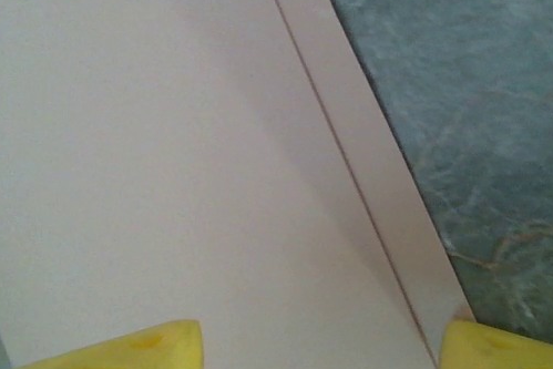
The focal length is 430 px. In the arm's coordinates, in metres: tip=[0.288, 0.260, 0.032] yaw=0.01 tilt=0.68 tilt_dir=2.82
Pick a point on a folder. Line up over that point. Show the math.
Folder: pixel (130, 136)
Where the gripper would land: (358, 312)
Gap right in the image ≈ -0.085 m
Gap up in the image ≈ 0.036 m
Image right, in the arm's axes = (cos(yaw), sin(yaw)) = (cos(0.01), sin(0.01)) = (1.000, 0.010)
Image up, in the arm's axes = (-sin(yaw), cos(yaw)) = (-0.010, 1.000)
Move = gap right × image right + gap up × image up = -0.085 × (1.000, 0.010) + 0.036 × (-0.010, 1.000) = (-0.085, 0.035) m
New position = tip + move = (0.288, 0.260) + (-0.085, 0.035) = (0.203, 0.295) m
Distance to move = √((-0.085)² + 0.035²) = 0.092 m
Lined up to begin with (within 0.02 m)? 0.092 ≥ 0.02, so no
